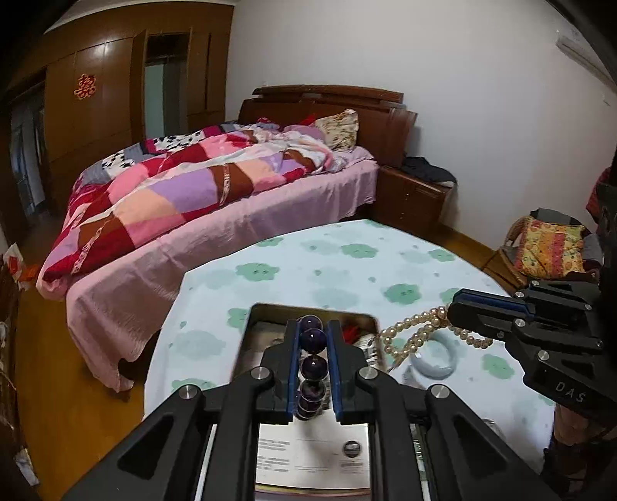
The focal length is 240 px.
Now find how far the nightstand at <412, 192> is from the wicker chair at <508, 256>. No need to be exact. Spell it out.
eighty centimetres
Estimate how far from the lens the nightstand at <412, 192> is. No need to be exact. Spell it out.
one hundred forty-six centimetres
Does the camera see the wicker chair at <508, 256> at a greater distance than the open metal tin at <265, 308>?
yes
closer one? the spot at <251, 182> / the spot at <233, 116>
the spot at <251, 182>
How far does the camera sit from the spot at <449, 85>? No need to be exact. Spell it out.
one hundred sixteen centimetres
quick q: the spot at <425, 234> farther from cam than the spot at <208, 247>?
yes
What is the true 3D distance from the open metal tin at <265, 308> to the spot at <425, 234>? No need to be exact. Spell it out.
one hundred fifty-five centimetres
